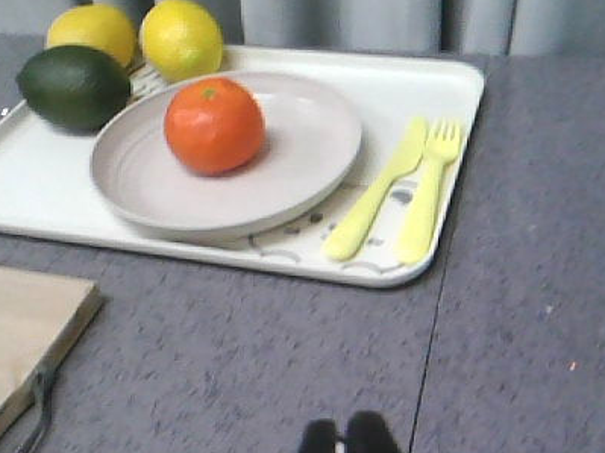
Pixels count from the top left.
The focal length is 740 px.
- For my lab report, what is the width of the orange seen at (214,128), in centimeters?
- 6.7 cm.
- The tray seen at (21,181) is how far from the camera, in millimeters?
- 568 mm.
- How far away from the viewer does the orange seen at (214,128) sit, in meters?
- 0.513 m.
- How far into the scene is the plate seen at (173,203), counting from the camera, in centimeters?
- 53.2 cm.
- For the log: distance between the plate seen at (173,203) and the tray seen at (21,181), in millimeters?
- 129 mm.
